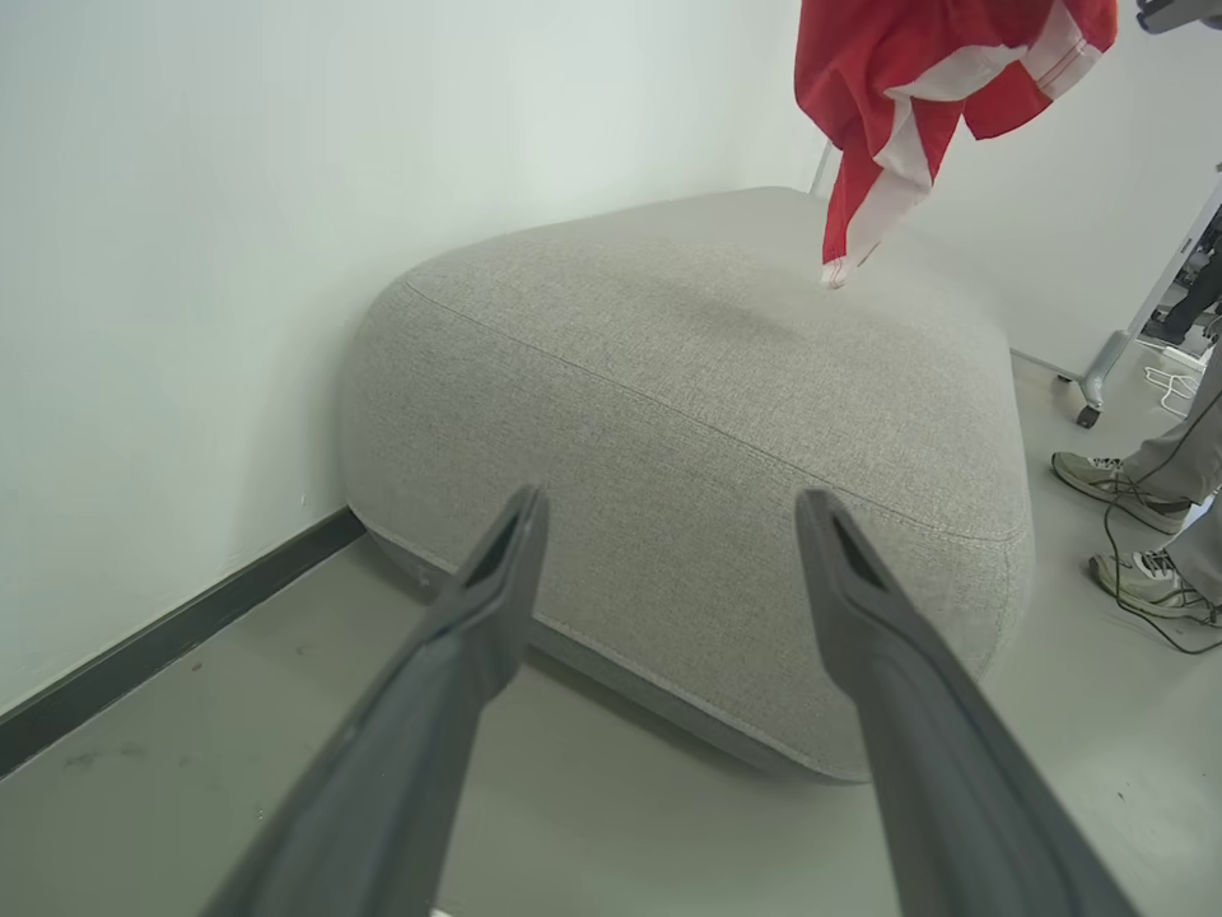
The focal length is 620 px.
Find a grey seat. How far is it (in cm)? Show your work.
Position in the image: (695, 381)
Edges: (410, 271), (1024, 608)
Size in pixels = sqrt((1024 - 410)^2 + (608 - 271)^2) = 700 px
Real size ≈ 52.0 cm
Depth = focal length * real size / size in pixels = 620 * 52.0 / 700 = 46.1 cm
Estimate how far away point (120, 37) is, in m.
0.297
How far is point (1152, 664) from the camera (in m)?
0.882
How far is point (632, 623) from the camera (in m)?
0.478
